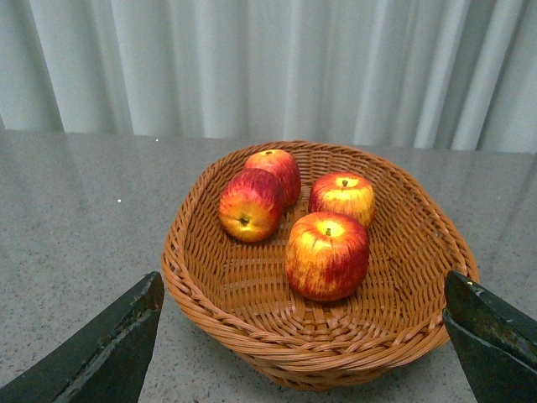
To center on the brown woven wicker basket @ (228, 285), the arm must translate left.
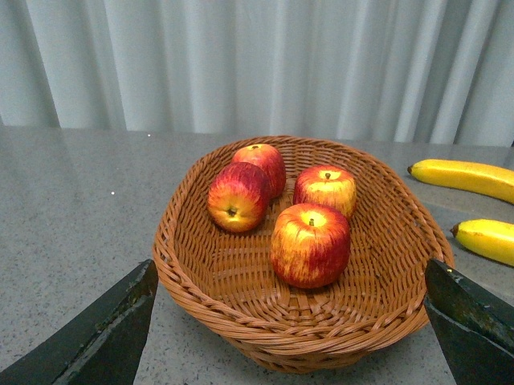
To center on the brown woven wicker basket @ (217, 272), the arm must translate left.
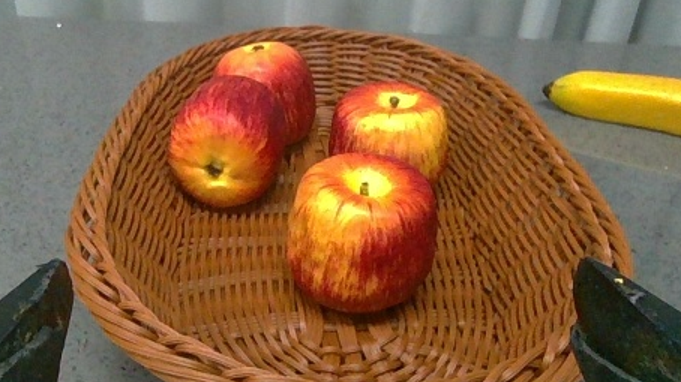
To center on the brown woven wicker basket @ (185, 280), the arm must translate left.
